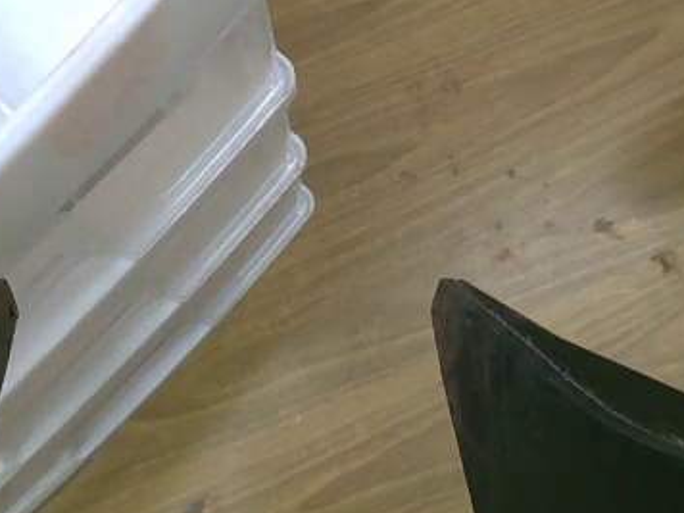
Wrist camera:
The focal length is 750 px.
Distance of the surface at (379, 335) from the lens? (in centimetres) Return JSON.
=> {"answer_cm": 35.0}
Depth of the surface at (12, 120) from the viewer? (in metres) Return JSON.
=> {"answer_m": 0.132}
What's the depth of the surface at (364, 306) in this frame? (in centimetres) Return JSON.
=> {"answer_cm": 35.3}
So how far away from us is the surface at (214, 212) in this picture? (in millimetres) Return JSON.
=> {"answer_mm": 252}
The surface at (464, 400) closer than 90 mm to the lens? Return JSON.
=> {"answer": false}
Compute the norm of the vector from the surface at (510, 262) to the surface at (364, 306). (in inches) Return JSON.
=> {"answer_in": 2.8}
